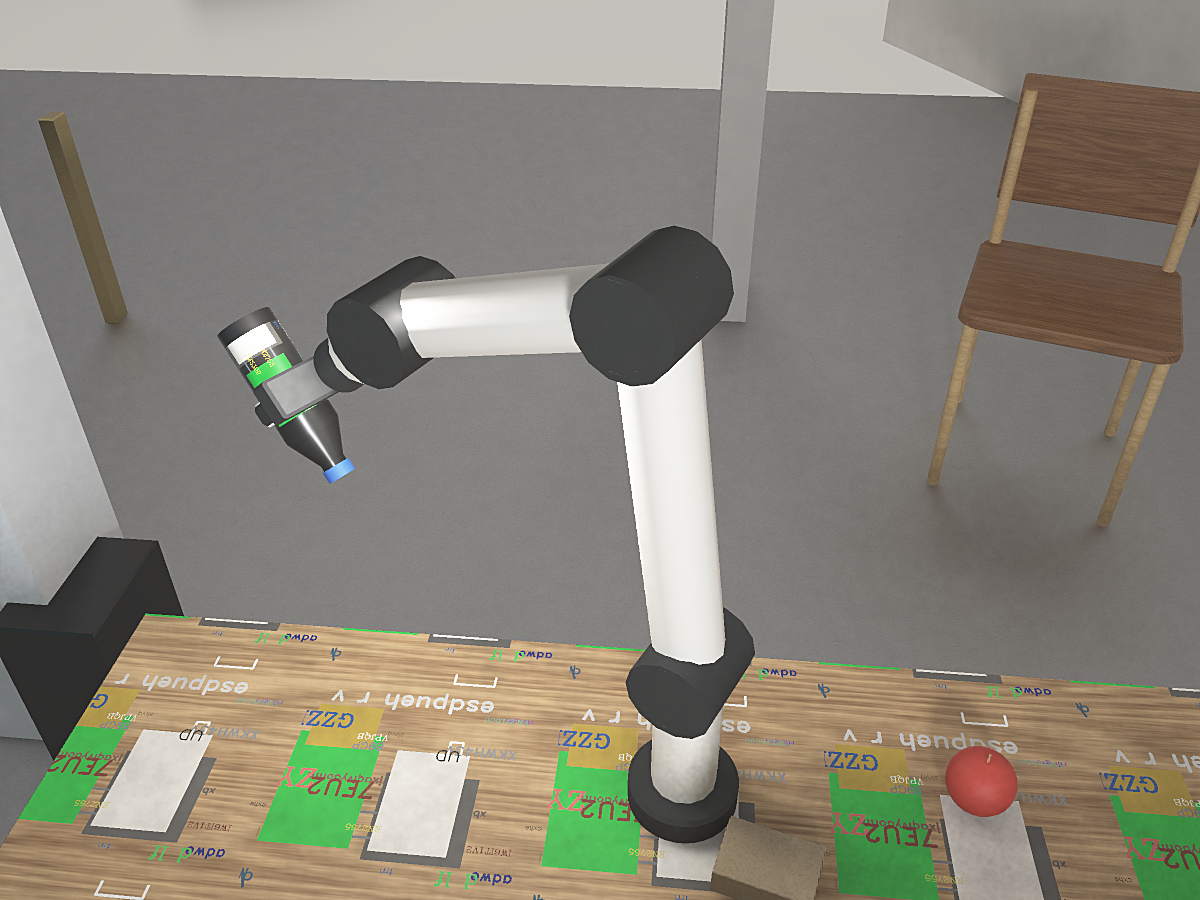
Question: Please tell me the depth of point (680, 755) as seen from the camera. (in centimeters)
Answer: around 96.1 cm

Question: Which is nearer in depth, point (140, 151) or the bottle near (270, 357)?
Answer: the bottle near (270, 357)

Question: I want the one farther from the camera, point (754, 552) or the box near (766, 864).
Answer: point (754, 552)

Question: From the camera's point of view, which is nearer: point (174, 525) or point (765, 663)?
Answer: point (765, 663)

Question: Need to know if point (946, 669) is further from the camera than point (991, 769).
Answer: yes

